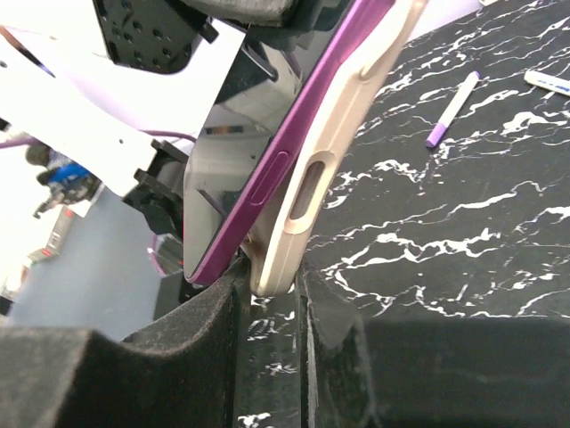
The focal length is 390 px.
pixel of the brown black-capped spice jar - can't see any brown black-capped spice jar
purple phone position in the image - column 270, row 173
